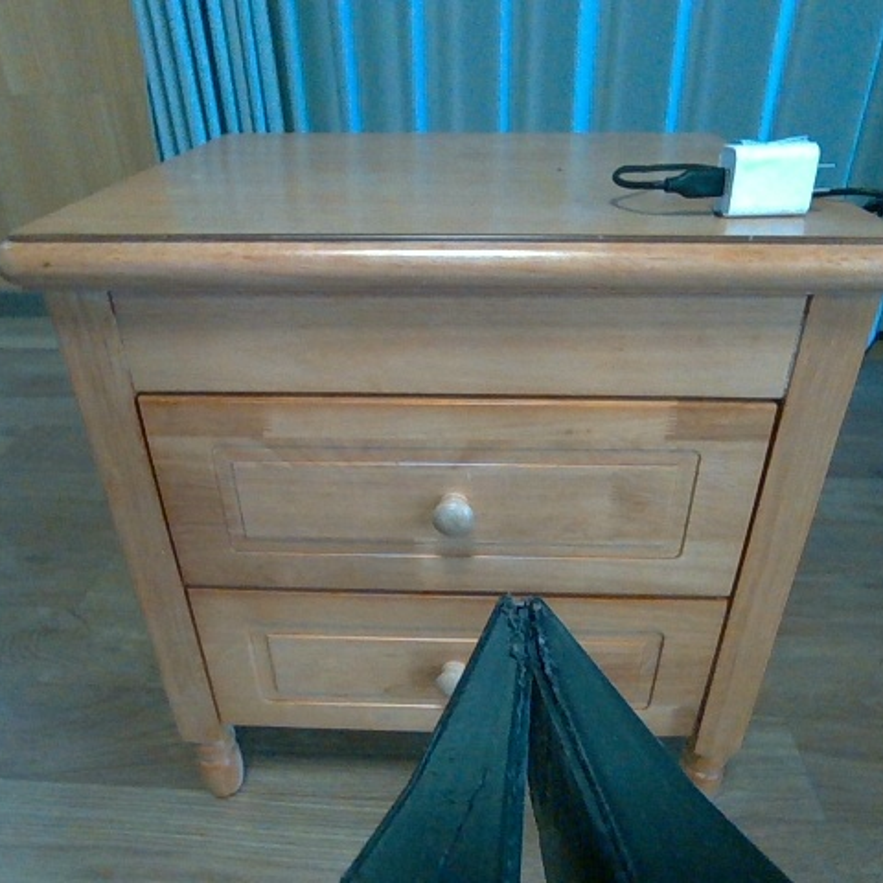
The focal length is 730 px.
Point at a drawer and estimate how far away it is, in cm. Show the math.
Location: (394, 495)
Opposite edges: (163, 493), (754, 500)
Size in the image = √((754 - 163)² + (500 - 493)²) = 591 px
Physical size ≈ 37.3 cm
Depth = focal length × physical size / size in the image = 730 × 37.3 / 591 = 46.1 cm
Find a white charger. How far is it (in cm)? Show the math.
Location: (769, 173)
Opposite edges: (768, 142), (768, 214)
Size in the image = 214 - 142 = 72 px
Physical size ≈ 3.8 cm
Depth = focal length × physical size / size in the image = 730 × 3.8 / 72 = 38.5 cm
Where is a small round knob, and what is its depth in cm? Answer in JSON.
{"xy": [451, 514], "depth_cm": 44.5}
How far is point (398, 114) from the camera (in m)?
1.346
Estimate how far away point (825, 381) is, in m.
0.414
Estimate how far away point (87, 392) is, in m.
0.431
